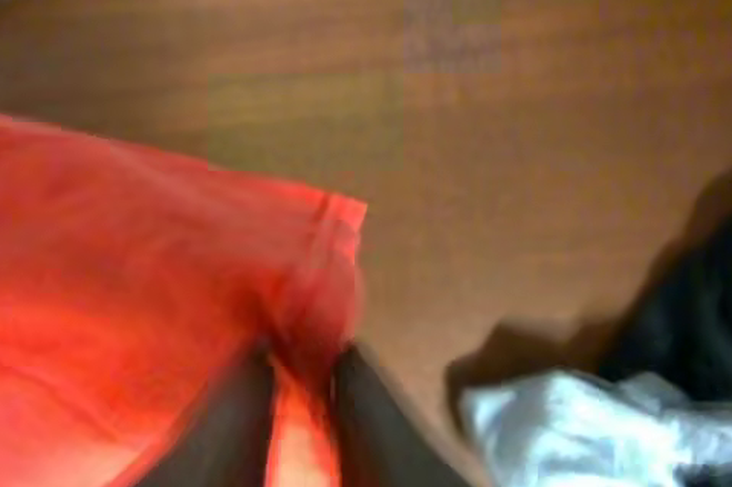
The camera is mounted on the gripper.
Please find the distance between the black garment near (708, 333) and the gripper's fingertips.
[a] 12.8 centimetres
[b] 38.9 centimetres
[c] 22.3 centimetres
[b]
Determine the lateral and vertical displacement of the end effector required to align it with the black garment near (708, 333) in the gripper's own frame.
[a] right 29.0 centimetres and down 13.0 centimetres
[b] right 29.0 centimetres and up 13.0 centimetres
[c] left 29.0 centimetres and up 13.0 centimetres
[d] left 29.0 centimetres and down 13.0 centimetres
[a]
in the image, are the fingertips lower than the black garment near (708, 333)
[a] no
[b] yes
[b]
